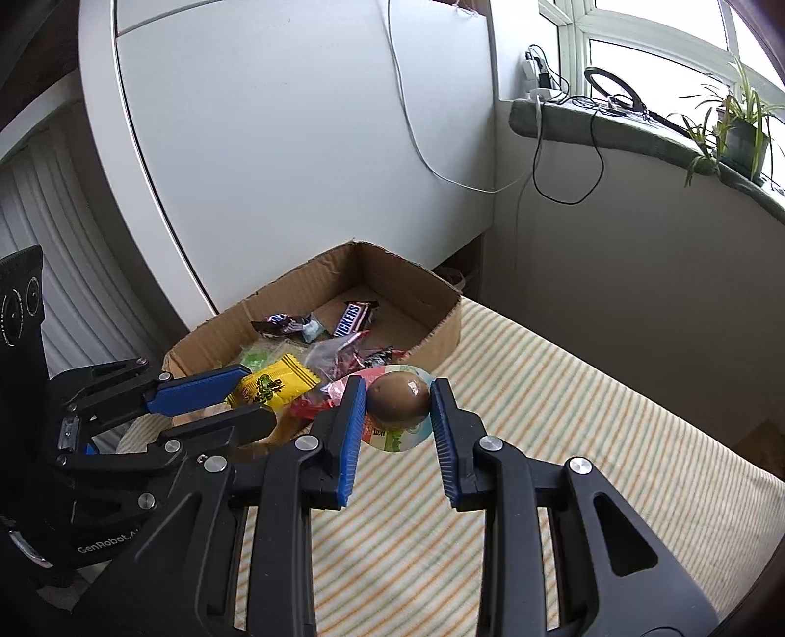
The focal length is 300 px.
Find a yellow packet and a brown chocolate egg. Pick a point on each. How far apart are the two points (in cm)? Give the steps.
Yellow packet: at (287, 379), depth ≈ 13.8 cm
Brown chocolate egg: at (399, 397), depth ≈ 11.4 cm
Difference in the image plane ≈ 5.4 cm
Depth difference = 13.8 - 11.4 = 2.4 cm
Total distance = sqrt(difference in the image plane^2 + depth difference^2) = sqrt(5.4^2 + 2.4^2) = 5.9 cm
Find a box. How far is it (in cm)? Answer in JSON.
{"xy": [418, 312], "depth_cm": 31.4}
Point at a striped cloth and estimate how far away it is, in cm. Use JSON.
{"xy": [396, 560], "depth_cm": 15.5}
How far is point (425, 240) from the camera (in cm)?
54.9
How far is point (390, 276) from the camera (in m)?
0.327
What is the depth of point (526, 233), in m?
0.629
